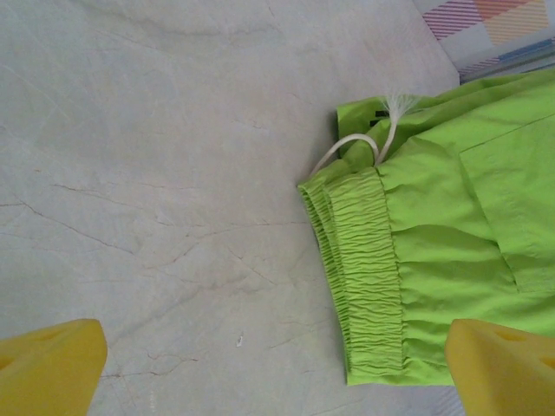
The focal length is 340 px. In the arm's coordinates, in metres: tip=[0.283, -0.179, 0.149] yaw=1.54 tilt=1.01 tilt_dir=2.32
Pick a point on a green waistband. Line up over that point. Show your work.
Green waistband: at (364, 269)
Spot straight below the gripper: (90, 306)
Offset right in the picture ≈ 0.210 m
Offset up in the picture ≈ 0.019 m
Picture right, in the arm's axes = (cos(yaw), sin(yaw)) = (cos(1.54), sin(1.54)) = (0.031, 1.000)
Picture up, in the arm's axes = (-sin(yaw), cos(yaw)) = (-1.000, 0.031)
Move = offset right × picture right + offset up × picture up = 0.210 × (0.031, 1.000) + 0.019 × (-1.000, 0.031) = (-0.012, 0.211) m
Target = tip + move = (0.283, -0.179) + (-0.012, 0.211) = (0.271, 0.032) m
Distance to move = √((-0.012)² + 0.211²) = 0.211 m
Lined up before the move (within 0.02 m)? 0.211 ≥ 0.02, so no
